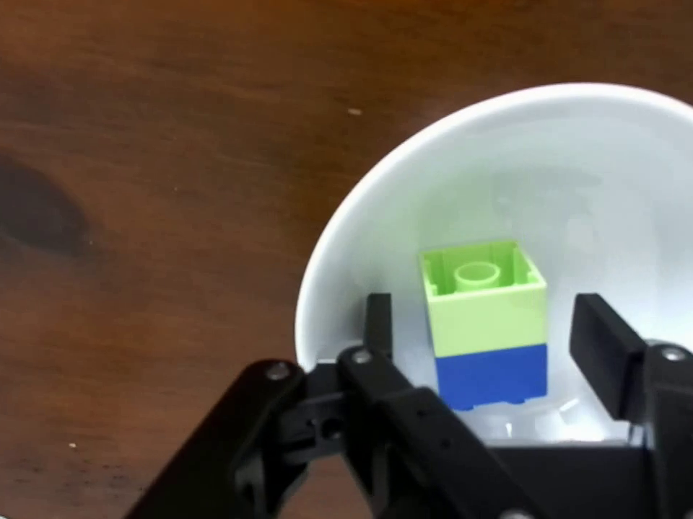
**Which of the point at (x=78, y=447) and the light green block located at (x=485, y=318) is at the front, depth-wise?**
The light green block located at (x=485, y=318)

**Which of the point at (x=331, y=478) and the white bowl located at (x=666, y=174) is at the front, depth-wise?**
The white bowl located at (x=666, y=174)

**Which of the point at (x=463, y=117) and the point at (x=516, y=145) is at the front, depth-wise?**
The point at (x=463, y=117)

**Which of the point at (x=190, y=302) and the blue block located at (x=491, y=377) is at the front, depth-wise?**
The blue block located at (x=491, y=377)

